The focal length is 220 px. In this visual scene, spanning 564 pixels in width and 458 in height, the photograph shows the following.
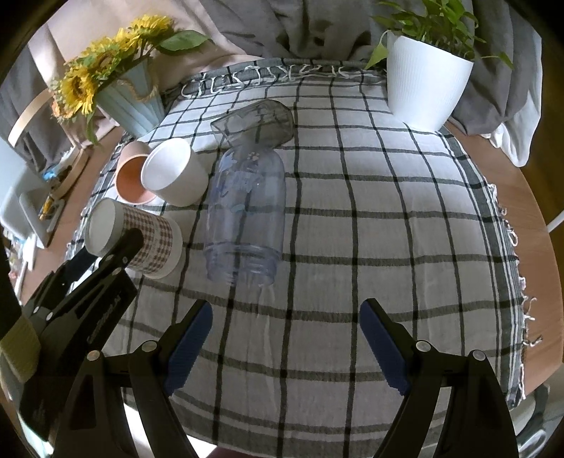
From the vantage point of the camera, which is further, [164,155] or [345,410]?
[164,155]

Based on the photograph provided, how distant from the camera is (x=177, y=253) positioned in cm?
20.7

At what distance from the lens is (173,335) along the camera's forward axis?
0.241 feet

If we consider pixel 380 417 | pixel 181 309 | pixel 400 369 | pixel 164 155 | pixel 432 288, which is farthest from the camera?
pixel 164 155

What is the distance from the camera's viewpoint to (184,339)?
73 millimetres

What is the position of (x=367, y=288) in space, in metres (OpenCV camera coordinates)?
(0.075, 0.052, 0.176)

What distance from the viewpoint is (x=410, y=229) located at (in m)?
0.197

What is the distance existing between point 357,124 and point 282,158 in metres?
0.132

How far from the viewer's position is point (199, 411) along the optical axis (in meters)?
0.136

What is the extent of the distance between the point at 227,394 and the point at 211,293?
96 mm

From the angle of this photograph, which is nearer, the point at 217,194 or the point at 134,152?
the point at 217,194

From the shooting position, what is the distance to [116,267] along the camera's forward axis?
0.363ft

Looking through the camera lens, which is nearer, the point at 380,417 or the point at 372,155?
the point at 380,417

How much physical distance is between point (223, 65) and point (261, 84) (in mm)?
115

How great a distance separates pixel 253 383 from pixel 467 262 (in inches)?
9.56

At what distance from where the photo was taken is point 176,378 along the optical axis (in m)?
0.060

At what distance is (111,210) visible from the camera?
13.8 centimetres

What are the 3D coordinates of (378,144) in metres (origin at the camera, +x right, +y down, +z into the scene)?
(0.130, -0.117, 0.262)

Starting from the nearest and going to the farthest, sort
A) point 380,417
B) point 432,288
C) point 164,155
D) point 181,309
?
1. point 380,417
2. point 432,288
3. point 181,309
4. point 164,155

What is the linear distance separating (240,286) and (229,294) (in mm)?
13

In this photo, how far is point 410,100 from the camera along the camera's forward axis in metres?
0.243

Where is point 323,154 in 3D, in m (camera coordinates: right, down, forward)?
(0.052, -0.094, 0.262)

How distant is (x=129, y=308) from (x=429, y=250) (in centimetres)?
33.2
